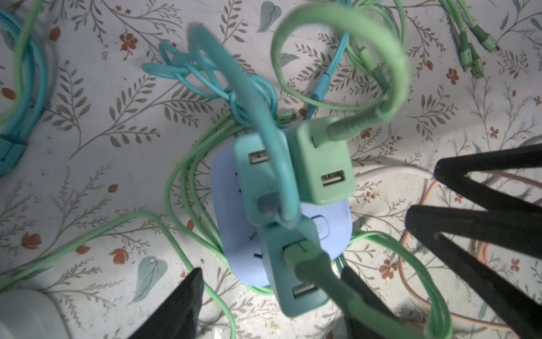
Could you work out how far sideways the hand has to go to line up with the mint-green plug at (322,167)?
Right by 0.026 m.
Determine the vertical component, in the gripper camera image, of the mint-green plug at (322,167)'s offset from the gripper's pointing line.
Up by 0.047 m.
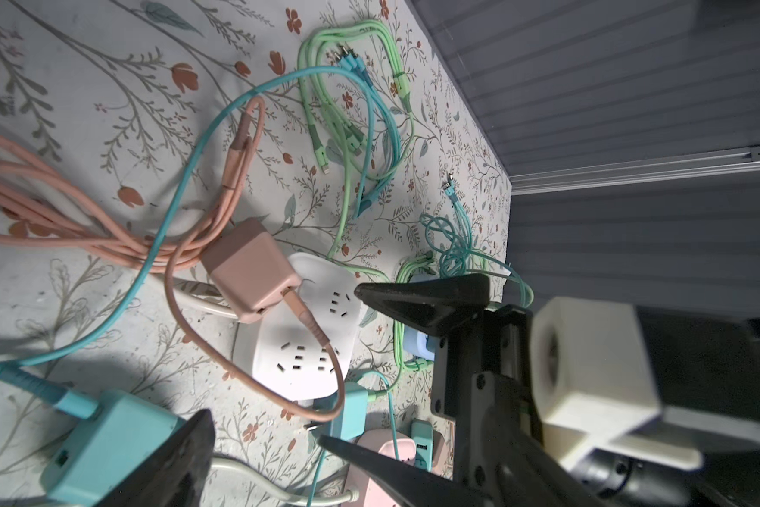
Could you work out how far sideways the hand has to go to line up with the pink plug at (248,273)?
Left by 0.054 m.
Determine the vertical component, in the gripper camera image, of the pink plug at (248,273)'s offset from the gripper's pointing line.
Up by 0.007 m.
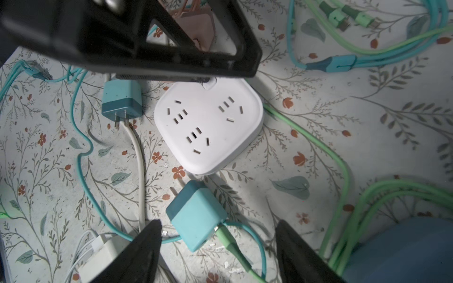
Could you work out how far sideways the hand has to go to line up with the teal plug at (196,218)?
Left by 0.018 m.
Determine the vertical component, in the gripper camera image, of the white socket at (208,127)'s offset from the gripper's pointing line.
Up by 0.027 m.
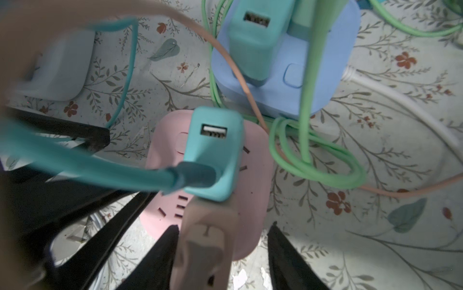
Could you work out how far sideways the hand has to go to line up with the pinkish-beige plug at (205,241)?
Left by 0.006 m.
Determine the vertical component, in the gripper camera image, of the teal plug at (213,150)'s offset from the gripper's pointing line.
Up by 0.050 m.
